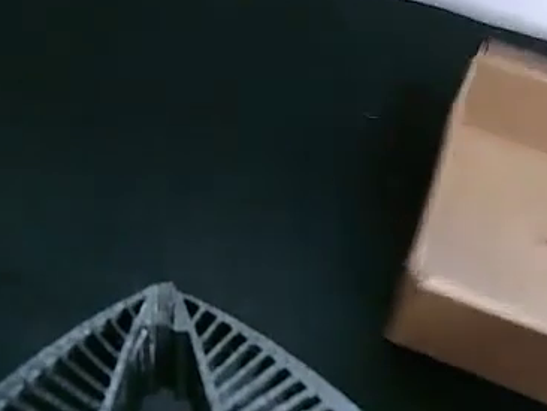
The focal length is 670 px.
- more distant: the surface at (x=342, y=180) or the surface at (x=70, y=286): surface at (x=342, y=180)
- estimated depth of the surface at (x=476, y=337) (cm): 24.9
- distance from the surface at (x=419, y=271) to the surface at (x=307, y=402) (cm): 15.9
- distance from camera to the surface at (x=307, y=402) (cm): 9.6
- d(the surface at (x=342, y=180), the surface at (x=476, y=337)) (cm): 10.8
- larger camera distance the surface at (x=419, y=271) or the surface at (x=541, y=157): surface at (x=541, y=157)
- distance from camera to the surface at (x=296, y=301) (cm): 27.5
